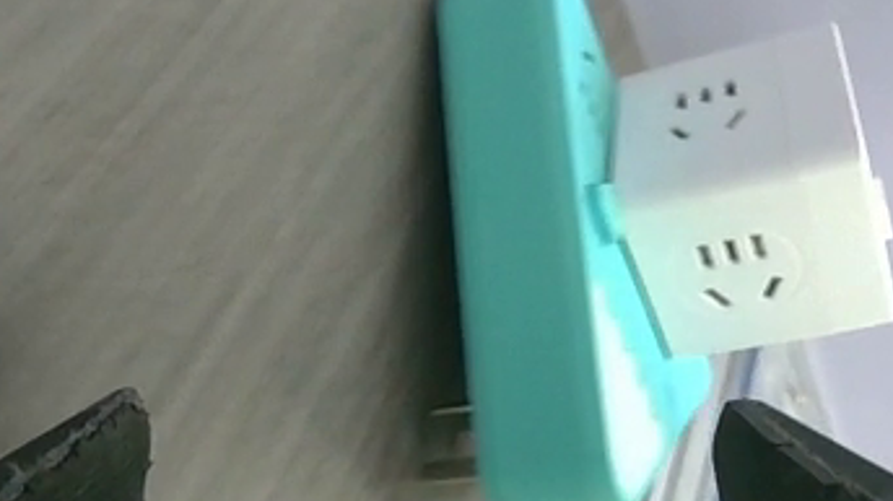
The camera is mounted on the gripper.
Which direction, left or right, aligns the end effector with the white plug? Answer: Right
